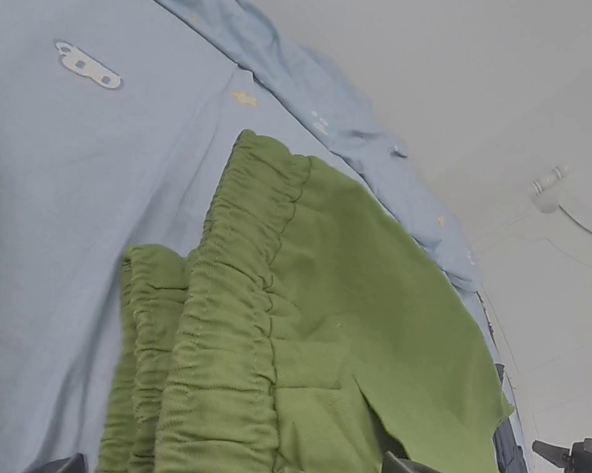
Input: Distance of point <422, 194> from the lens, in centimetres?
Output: 68.8 centimetres
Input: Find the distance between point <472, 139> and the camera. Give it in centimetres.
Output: 163.4 centimetres
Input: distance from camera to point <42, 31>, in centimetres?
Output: 15.7 centimetres
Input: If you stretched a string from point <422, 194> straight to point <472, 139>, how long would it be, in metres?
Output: 1.224 metres
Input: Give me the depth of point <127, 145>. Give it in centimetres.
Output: 15.3 centimetres
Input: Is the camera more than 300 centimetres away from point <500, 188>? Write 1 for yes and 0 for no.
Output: 0
